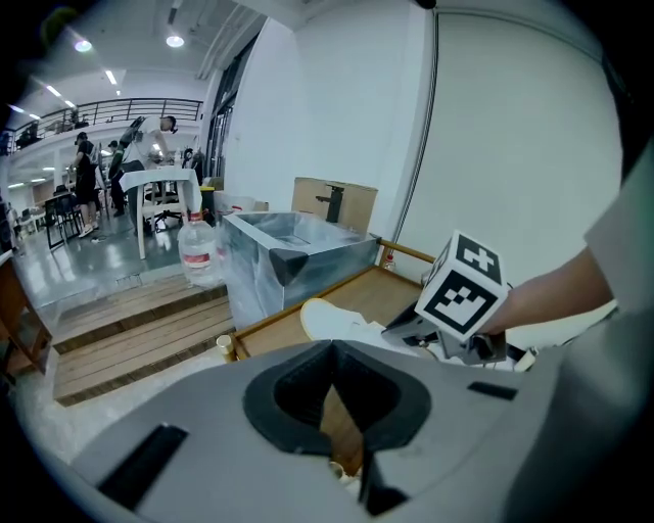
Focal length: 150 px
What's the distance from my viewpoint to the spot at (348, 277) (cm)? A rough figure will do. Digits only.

56

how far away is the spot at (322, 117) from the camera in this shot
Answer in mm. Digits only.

751

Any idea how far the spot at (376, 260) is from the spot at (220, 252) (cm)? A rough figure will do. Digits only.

114

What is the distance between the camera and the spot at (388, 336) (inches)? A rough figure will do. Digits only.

9

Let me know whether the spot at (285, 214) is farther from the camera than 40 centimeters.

yes

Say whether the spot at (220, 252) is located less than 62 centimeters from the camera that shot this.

no

